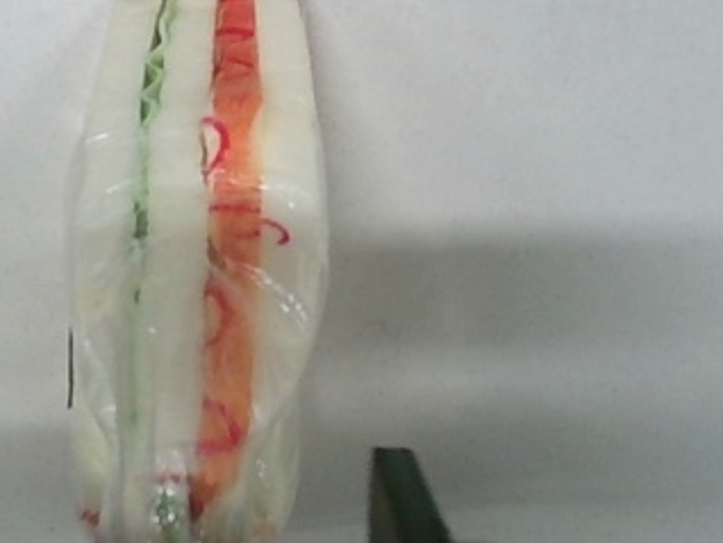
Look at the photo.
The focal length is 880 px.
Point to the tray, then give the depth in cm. no tray in this image
how far behind the sandwich at x=198, y=321, depth-wise, is the surface at x=378, y=35? Roughly is fine. 8cm
